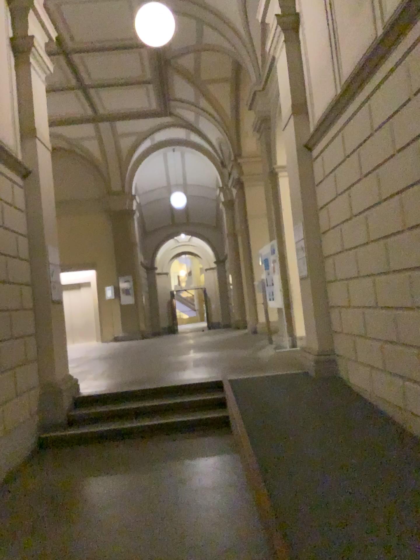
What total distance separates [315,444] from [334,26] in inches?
150

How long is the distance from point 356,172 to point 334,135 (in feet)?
2.29

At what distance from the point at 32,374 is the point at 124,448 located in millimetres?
1247

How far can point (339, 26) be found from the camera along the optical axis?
440 centimetres

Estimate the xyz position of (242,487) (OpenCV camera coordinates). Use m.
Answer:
(0.23, 1.49, 3.25)

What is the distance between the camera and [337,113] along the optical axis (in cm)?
461

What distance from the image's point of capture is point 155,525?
2.87 m

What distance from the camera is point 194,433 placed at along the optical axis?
4688mm

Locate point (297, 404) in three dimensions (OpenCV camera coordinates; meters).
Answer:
(0.82, 1.21, 4.32)

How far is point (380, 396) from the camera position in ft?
13.4

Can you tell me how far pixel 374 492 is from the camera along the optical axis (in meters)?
2.68

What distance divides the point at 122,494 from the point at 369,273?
273 cm

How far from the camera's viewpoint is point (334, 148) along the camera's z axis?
4.77 meters

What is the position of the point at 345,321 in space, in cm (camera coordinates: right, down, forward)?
(146, 51, 499)

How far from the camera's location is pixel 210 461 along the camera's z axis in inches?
151

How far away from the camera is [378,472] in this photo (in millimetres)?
2902

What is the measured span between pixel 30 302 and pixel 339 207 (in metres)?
3.37

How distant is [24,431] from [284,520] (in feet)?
9.35
